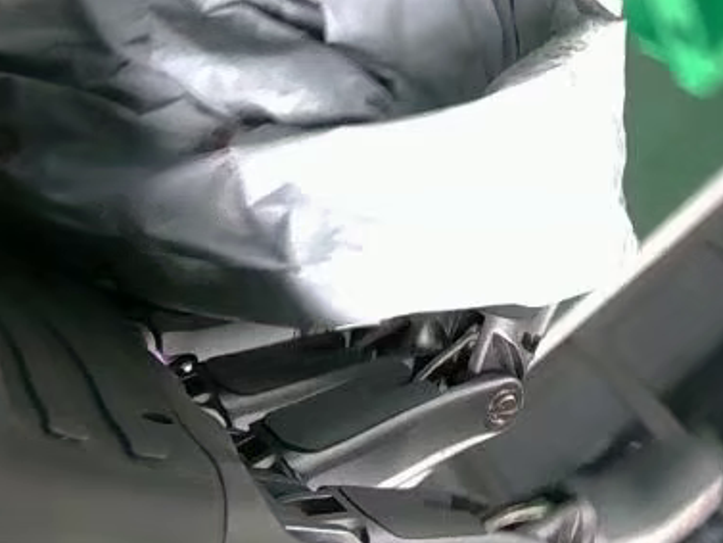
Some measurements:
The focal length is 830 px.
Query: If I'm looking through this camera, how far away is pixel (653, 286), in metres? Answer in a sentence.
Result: Pixel (653, 286) has a depth from the camera of 3.00 m.
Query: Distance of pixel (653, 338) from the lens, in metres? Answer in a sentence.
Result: Judging by eye, pixel (653, 338) is 2.95 m from the camera.
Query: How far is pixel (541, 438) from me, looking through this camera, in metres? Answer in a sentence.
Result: Pixel (541, 438) is at a depth of 3.01 m.
